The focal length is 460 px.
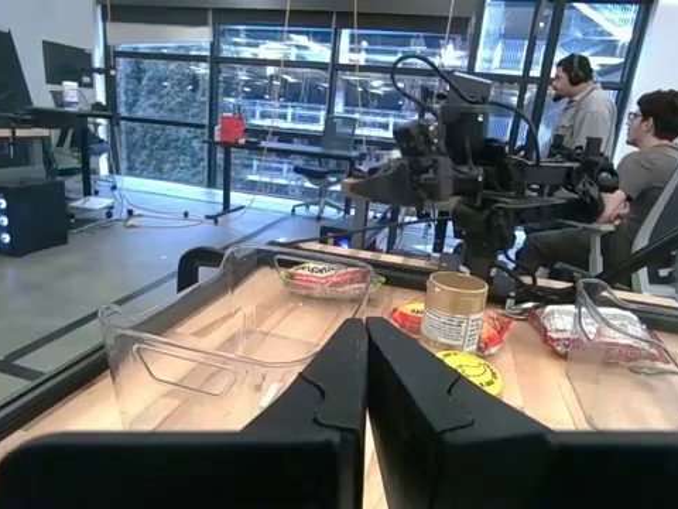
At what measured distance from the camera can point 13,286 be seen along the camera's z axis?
271.6cm

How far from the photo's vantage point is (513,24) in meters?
4.11

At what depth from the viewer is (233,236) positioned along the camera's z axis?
415.0cm

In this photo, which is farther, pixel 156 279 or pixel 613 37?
pixel 613 37

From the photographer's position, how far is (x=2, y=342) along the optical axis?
207.5cm

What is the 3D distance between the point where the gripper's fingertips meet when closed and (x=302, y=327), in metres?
0.49

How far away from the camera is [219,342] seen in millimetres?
527

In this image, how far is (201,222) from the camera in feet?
14.62

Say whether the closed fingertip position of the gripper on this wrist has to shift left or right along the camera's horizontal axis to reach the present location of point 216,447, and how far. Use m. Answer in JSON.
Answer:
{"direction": "left", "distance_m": 0.017}

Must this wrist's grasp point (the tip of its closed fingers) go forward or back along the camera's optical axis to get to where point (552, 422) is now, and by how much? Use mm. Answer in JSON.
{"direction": "forward", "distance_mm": 329}

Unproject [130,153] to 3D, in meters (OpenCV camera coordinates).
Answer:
(-2.401, -1.162, 5.207)

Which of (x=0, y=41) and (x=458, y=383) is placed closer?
(x=458, y=383)

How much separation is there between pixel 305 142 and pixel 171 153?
157.6 cm

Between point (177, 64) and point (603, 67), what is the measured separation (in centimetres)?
414.5

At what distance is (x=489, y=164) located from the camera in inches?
26.47

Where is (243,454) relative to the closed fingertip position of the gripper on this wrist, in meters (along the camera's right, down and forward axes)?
(-0.015, -0.005, -0.075)

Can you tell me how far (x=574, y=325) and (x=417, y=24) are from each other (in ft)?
14.46

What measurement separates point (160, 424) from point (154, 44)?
215.70 inches

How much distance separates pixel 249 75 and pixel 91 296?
2.99 metres

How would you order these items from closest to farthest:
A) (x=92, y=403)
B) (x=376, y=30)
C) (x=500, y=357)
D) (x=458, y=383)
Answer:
(x=458, y=383), (x=92, y=403), (x=500, y=357), (x=376, y=30)

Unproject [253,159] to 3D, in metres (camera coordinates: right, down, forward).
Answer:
(-0.904, -1.005, 4.826)

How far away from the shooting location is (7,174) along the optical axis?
3246 millimetres

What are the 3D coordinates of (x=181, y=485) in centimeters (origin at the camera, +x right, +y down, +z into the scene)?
(-1.2, 1.8, 3.5)

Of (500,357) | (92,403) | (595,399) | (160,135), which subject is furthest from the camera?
(160,135)

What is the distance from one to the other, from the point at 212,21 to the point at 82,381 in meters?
5.09

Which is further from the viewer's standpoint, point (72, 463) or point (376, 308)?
point (376, 308)

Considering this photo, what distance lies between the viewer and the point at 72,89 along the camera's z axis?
3.45m
